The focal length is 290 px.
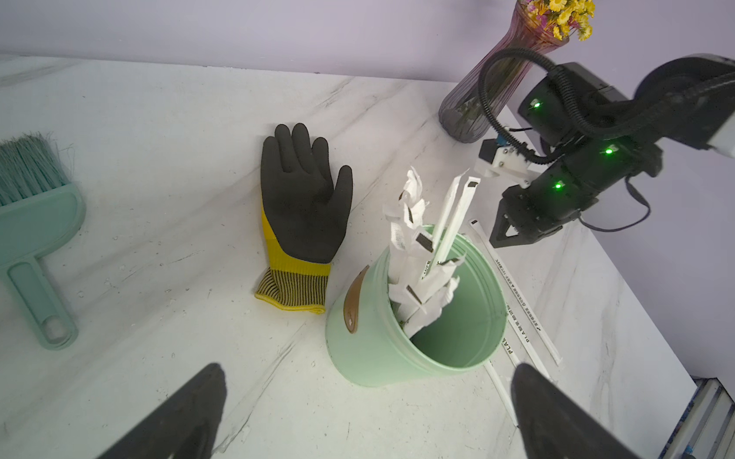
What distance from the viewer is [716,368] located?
55.1 cm

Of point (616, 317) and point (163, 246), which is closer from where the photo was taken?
point (163, 246)

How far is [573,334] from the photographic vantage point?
47.0 cm

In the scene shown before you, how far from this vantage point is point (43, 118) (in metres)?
0.308

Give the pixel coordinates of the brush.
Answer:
(15, 219)

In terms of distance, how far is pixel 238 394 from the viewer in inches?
10.89

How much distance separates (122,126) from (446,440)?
491mm

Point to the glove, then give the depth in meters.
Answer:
(300, 201), 0.363 meters

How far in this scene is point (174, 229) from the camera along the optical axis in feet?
1.026

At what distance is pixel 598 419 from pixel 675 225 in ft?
1.291

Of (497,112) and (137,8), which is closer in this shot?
(137,8)

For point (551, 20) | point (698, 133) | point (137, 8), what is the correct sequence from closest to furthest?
point (698, 133), point (137, 8), point (551, 20)

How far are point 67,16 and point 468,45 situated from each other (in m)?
0.643

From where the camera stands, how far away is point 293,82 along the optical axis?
0.469m

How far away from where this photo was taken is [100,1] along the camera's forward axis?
333mm

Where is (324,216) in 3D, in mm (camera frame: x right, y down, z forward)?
(-53, -16, 364)

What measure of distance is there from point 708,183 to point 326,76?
2.297 feet

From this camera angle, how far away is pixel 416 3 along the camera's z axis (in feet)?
1.586

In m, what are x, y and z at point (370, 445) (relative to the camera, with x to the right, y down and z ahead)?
(0.004, 0.198, 0.299)
